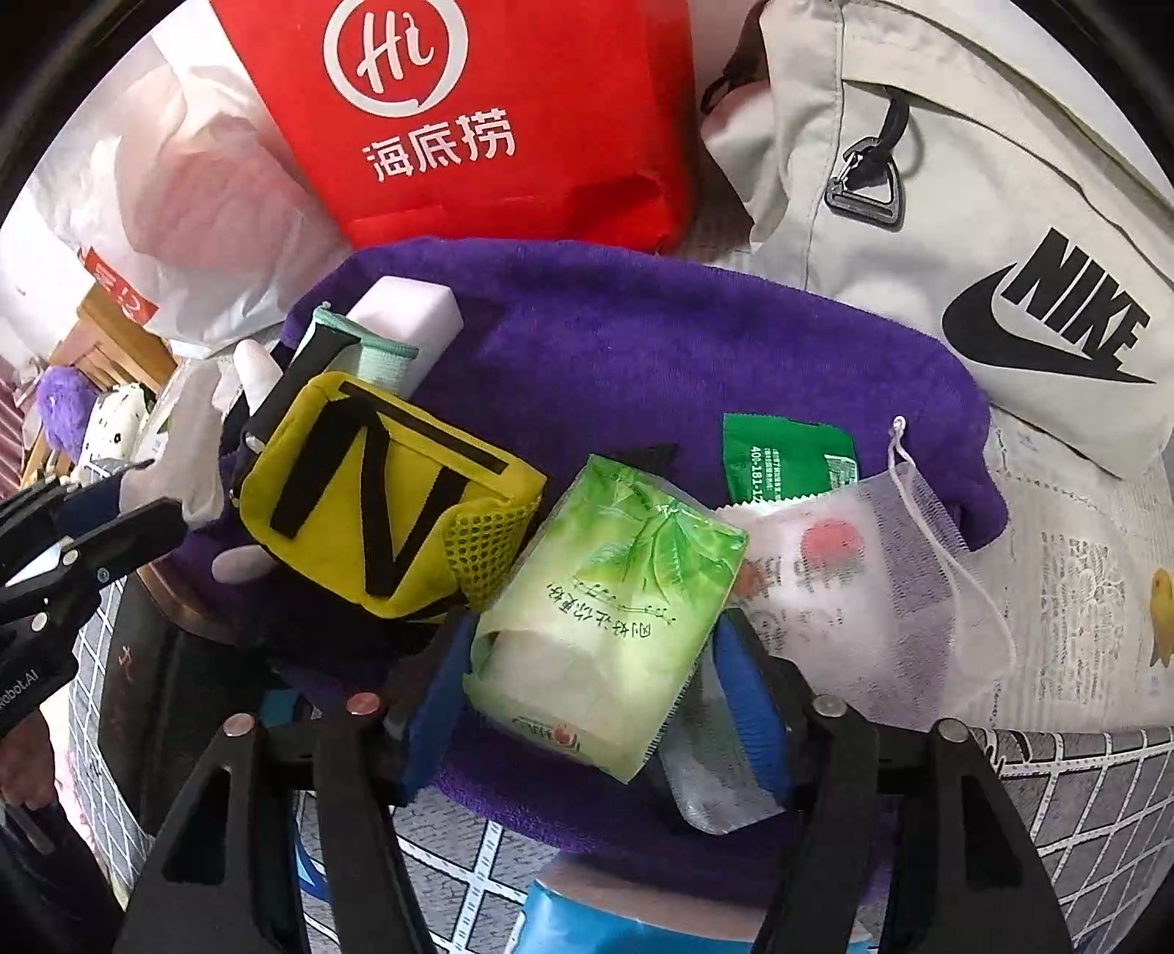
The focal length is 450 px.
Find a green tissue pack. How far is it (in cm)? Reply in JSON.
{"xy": [593, 637], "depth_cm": 11.0}
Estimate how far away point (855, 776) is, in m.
0.054
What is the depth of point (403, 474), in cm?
14.8
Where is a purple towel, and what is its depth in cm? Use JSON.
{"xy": [585, 349], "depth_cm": 19.8}
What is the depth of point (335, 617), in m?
0.155
